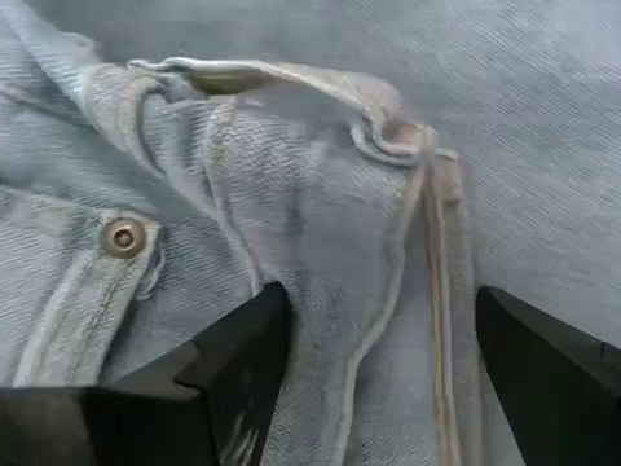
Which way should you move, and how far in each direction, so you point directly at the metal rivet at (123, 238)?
Left: 6.9 centimeters, then up: 1.6 centimeters.
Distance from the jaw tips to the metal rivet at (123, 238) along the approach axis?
0.7 centimeters.
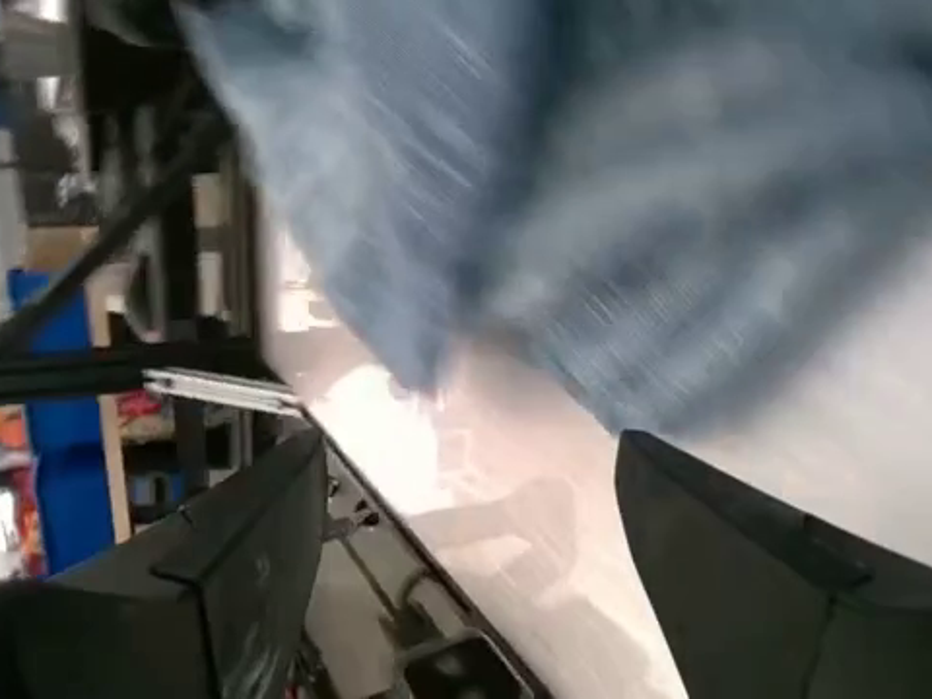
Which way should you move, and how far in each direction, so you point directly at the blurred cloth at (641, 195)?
Right: 5.1 centimeters, then up: 3.6 centimeters.
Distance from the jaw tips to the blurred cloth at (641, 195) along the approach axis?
8.0 centimeters.
